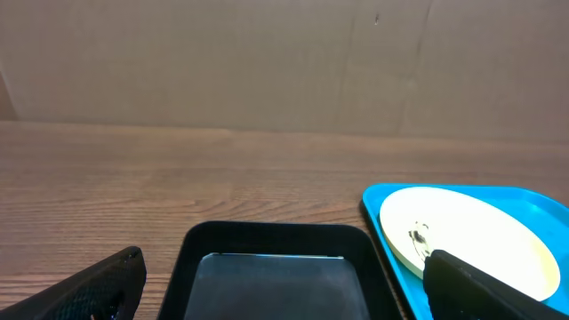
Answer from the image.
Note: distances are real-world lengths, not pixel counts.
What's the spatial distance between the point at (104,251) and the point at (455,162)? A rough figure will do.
59 cm
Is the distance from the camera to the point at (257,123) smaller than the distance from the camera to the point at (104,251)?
no
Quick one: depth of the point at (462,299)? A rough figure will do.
8 cm
